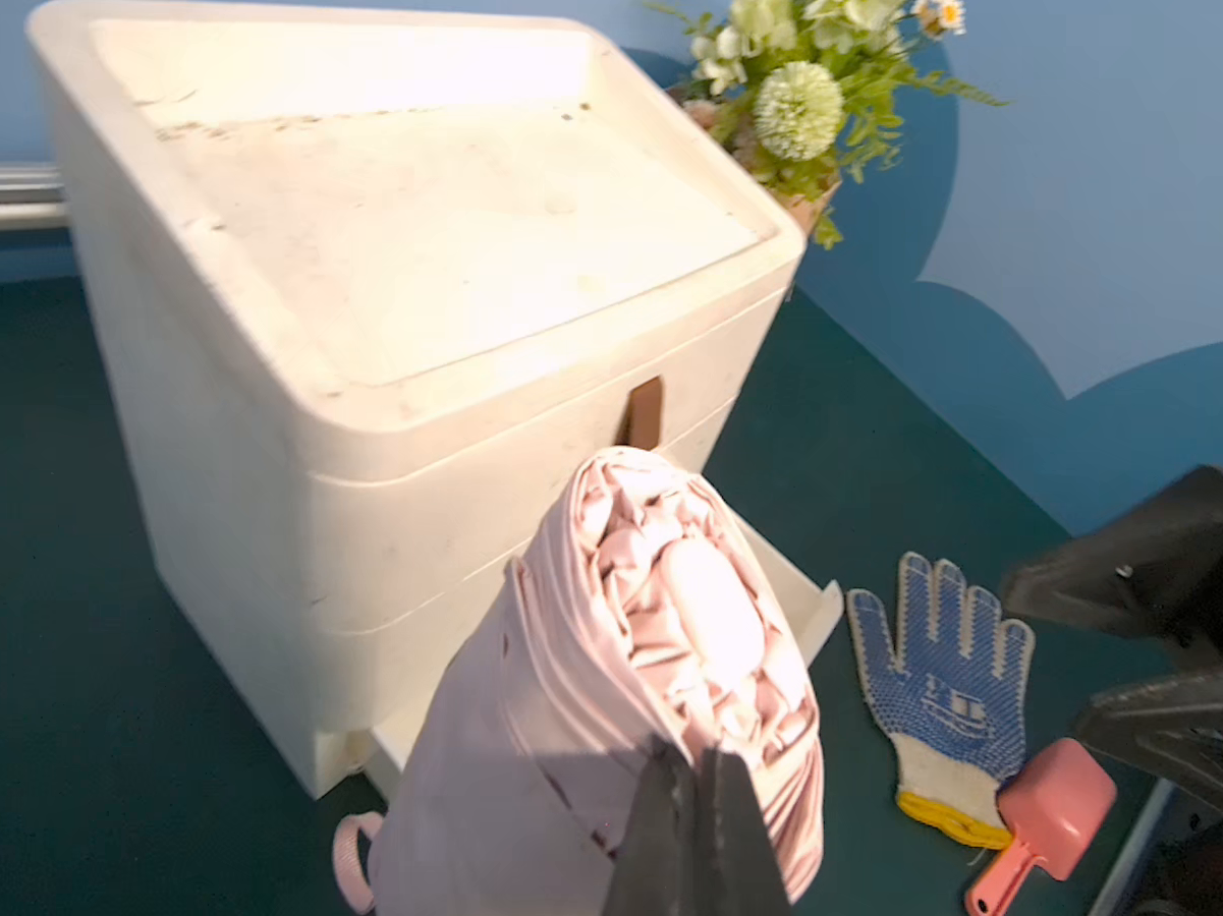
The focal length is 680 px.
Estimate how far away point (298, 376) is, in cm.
18.2
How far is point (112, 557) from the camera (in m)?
0.37
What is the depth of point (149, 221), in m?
0.20
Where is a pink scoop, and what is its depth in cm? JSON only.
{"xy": [1057, 800], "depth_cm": 41.8}
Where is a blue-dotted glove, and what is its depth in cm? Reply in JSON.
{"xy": [942, 681], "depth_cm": 48.8}
